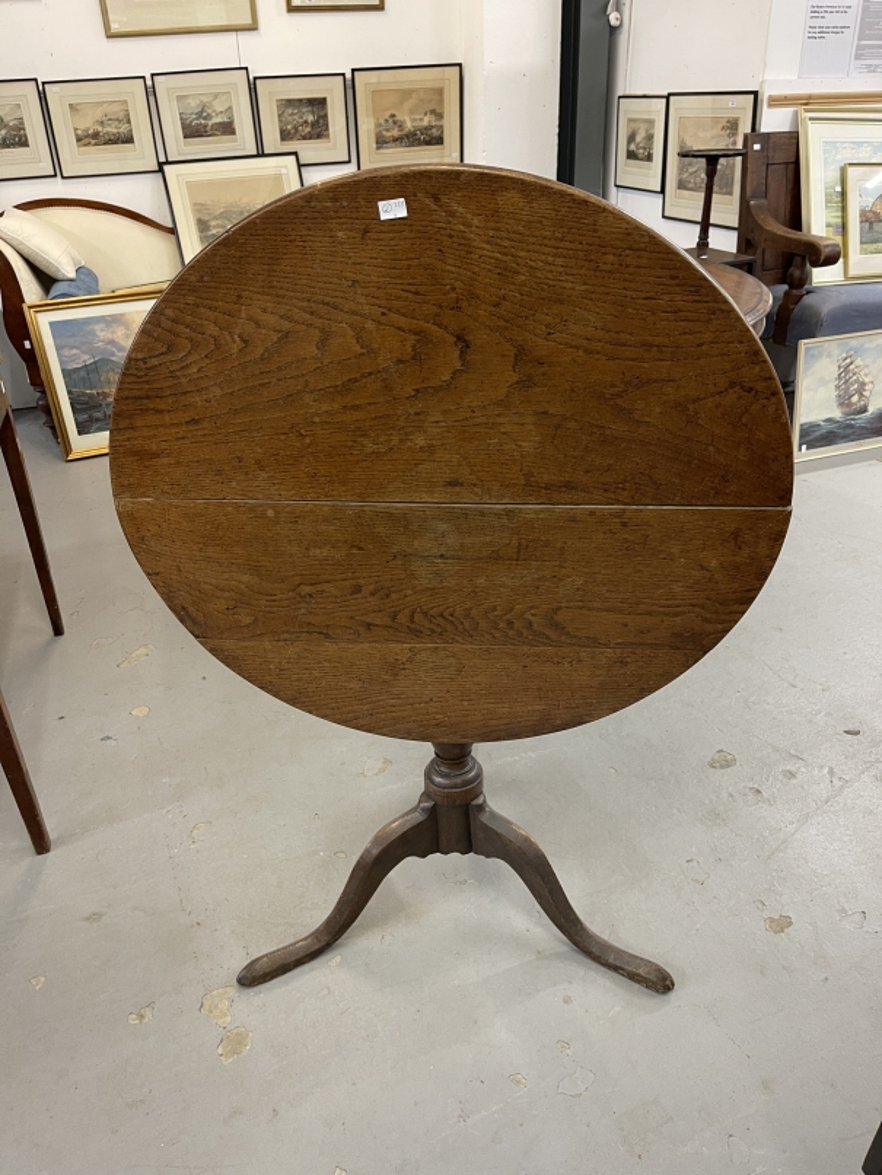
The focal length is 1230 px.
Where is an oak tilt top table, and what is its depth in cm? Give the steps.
Location: (449, 481)
Edge pixels: (309, 190), (671, 983)
Size in the image = √((671 − 309)² + (983 − 190)²) = 872 px
Actual size ≈ 107.9 cm
Depth = focal length × actual size ÷ size in the image = 1230 × 107.9 ÷ 872 = 152.2 cm
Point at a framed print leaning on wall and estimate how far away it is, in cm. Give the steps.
Location: (85, 362)
Edge pixels: (70, 459), (92, 298)
Size in the image = √((92 − 70)² + (459 − 298)²) = 162 px
Actual size ≈ 48.7 cm
Depth = focal length × actual size ÷ size in the image = 1230 × 48.7 ÷ 162 = 369.8 cm
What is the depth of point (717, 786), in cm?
221.8
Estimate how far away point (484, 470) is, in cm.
152.8
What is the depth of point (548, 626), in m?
1.598
